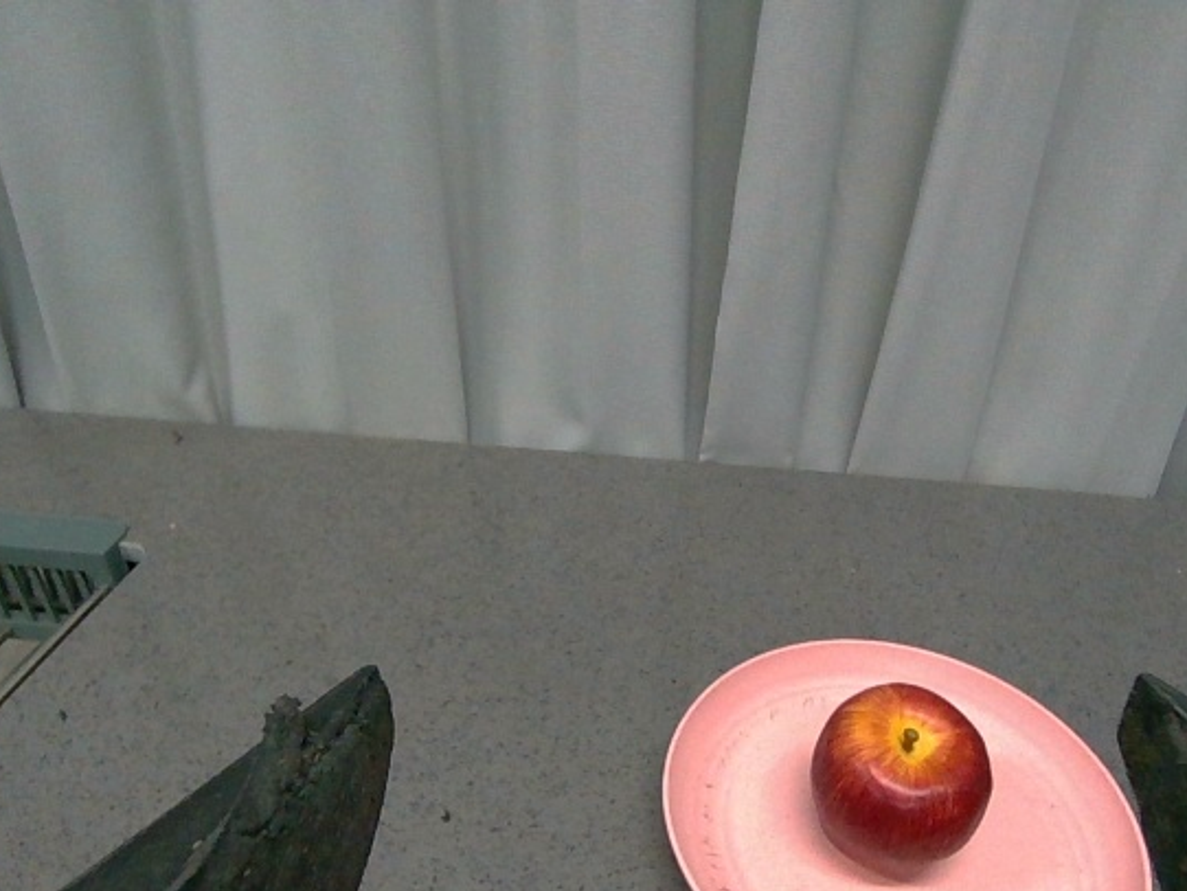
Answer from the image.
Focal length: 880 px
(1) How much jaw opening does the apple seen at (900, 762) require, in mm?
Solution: 74 mm.
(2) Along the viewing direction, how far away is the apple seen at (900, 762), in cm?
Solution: 37.8 cm.
